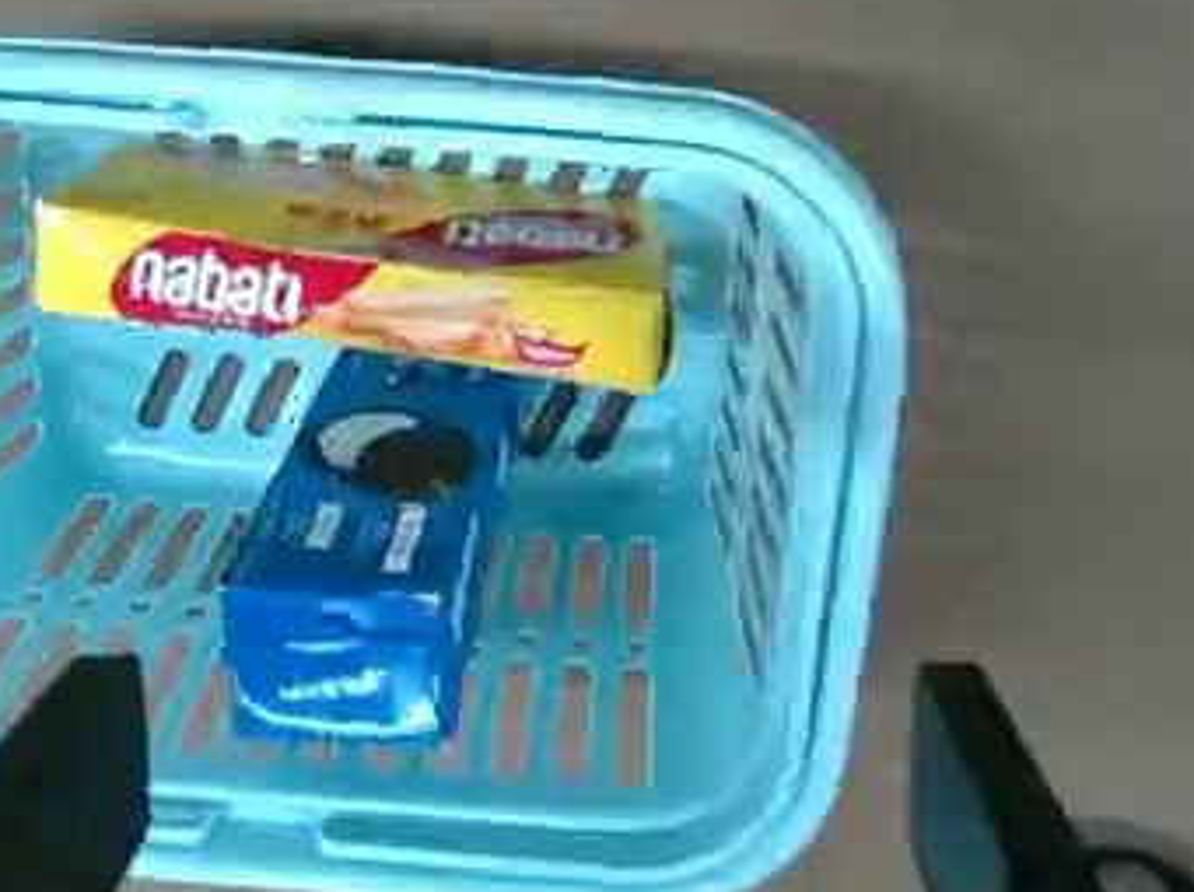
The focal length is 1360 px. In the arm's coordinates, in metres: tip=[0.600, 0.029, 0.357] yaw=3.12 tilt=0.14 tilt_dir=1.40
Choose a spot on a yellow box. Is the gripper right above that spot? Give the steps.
Yellow box: pixel (355, 292)
Where the gripper would land: (622, 128)
Offset right in the picture: about -0.080 m
Offset up in the picture: about -0.033 m
Picture right, in the arm's axes = (cos(yaw), sin(yaw)) = (cos(3.12), sin(3.12)) = (-1.000, 0.022)
Picture up, in the arm's axes = (-sin(yaw), cos(yaw)) = (-0.022, -1.000)
Move = offset right * picture right + offset up * picture up = -0.080 * (-1.000, 0.022) + (-0.033) * (-0.022, -1.000) = (0.081, 0.031) m
Target = tip + move = (0.600, 0.029) + (0.081, 0.031) = (0.681, 0.060) m
Length of the move = sqrt(0.081^2 + 0.031^2) = 0.087 m
Lined up (within 0.02 m)? 0.087 >= 0.02, so no
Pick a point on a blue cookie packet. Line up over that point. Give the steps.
Blue cookie packet: pixel (348, 557)
Where the gripper would land: (622, 128)
Offset right in the picture: about -0.072 m
Offset up in the picture: about -0.090 m
Picture right, in the arm's axes = (cos(yaw), sin(yaw)) = (cos(3.12), sin(3.12)) = (-1.000, 0.022)
Picture up, in the arm's axes = (-sin(yaw), cos(yaw)) = (-0.022, -1.000)
Move = offset right * picture right + offset up * picture up = -0.072 * (-1.000, 0.022) + (-0.090) * (-0.022, -1.000) = (0.074, 0.088) m
Target = tip + move = (0.600, 0.029) + (0.074, 0.088) = (0.674, 0.117) m
Length of the move = sqrt(0.074^2 + 0.088^2) = 0.115 m
Lined up before the move (within 0.02 m)? 0.115 >= 0.02, so no
